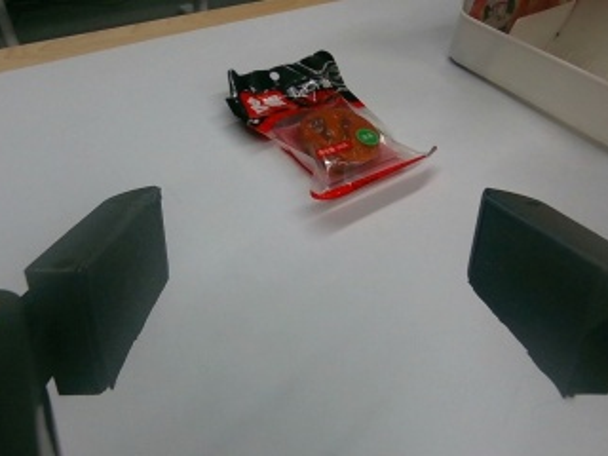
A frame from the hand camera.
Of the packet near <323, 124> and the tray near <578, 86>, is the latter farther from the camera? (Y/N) Y
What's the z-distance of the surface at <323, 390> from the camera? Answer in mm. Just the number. 197
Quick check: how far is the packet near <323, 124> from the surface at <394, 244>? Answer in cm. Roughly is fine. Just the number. 10
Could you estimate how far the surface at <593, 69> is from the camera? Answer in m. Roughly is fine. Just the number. 0.46
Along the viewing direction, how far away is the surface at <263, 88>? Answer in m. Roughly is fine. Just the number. 0.34
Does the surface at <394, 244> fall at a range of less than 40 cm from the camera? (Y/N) Y
